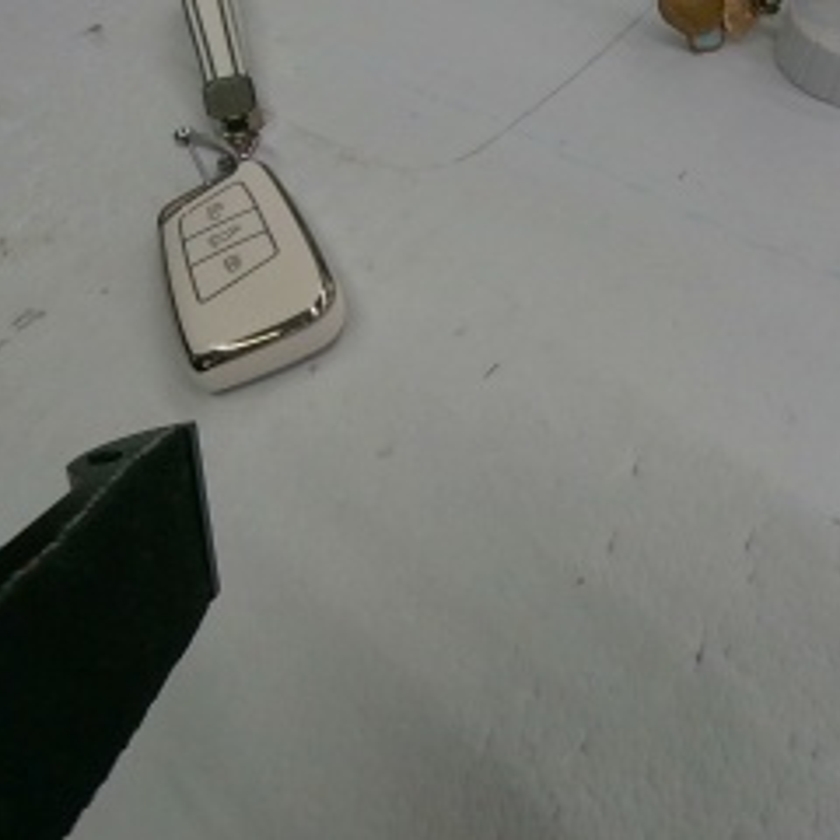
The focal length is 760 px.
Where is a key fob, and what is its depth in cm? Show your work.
Pixel: (257, 292)
Edges: (177, 306), (308, 241)
Apparent span = sqrt((308 - 177)**2 + (306 - 241)**2) = 146 px
True span ~ 3.6 cm
Depth = focal length * true span / apparent span = 760 * 3.6 / 146 = 18.7 cm
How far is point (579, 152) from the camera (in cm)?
23.0
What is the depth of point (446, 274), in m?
0.205
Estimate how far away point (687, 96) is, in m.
0.242
